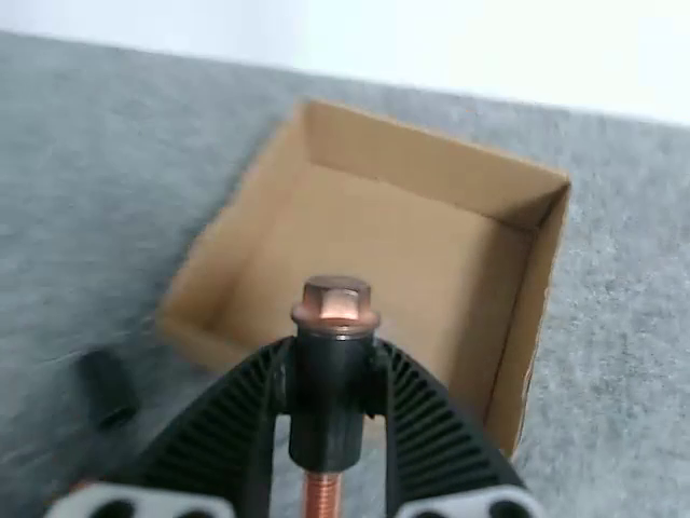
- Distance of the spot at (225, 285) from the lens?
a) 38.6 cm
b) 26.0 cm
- b
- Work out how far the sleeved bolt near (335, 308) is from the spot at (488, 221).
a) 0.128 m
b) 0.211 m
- b
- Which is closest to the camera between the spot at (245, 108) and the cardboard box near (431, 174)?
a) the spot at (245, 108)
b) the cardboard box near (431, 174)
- b
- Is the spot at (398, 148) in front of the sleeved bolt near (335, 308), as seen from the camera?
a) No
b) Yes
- a
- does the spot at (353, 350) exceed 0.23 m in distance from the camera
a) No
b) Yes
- a
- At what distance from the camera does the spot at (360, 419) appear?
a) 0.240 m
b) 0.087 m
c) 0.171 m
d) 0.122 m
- d
